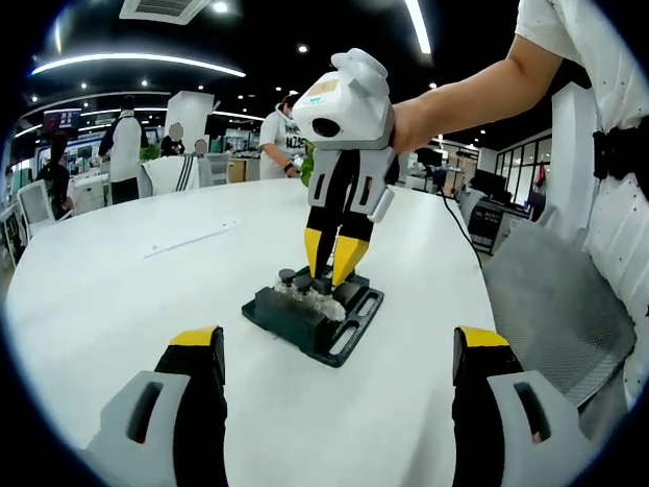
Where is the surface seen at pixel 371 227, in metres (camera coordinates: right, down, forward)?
(0.042, -0.014, 0.194)

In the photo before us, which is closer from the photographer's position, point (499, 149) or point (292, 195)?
point (292, 195)

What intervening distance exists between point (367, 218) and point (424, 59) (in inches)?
149.00

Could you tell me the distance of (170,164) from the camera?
2.938ft

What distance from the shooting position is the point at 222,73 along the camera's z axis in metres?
3.19

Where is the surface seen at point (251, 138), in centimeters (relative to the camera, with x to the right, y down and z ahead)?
(-199.0, -279.9, 521.4)

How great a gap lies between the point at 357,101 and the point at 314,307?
0.633 feet

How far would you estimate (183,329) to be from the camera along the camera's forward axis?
0.700 feet

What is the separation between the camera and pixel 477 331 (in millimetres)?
84

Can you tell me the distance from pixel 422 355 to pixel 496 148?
6.96 meters

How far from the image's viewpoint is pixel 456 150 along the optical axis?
4849mm

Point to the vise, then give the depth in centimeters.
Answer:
(311, 314), 21.3 centimeters

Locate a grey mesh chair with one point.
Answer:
(556, 296)

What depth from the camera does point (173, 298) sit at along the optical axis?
0.26 metres

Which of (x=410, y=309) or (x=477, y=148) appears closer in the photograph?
(x=410, y=309)

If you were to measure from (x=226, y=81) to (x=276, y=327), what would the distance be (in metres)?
5.46

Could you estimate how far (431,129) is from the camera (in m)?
0.19

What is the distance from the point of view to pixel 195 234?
48.1 cm
